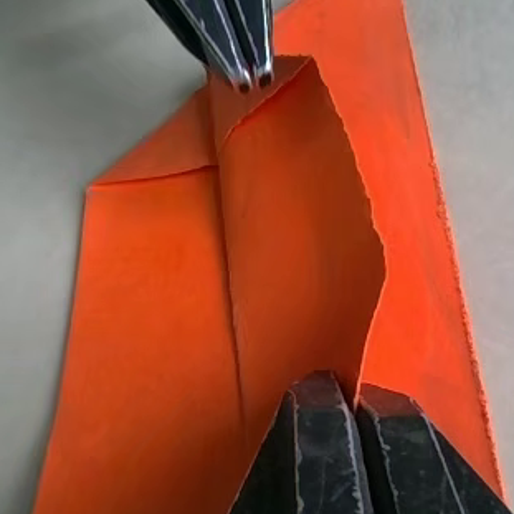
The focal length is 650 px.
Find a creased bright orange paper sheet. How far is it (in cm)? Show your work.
Position in the image: (265, 245)
Opposite edges: (76, 285), (445, 214)
Span in pixels = √((445 - 76)² + (285 - 214)²) = 376 px
Physical span ≈ 7.2 cm
Depth = focal length × physical span / span in pixels = 650 × 7.2 / 376 = 12.4 cm
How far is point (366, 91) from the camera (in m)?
0.13
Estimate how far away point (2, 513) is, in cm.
10.5
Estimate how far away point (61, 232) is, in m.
0.13
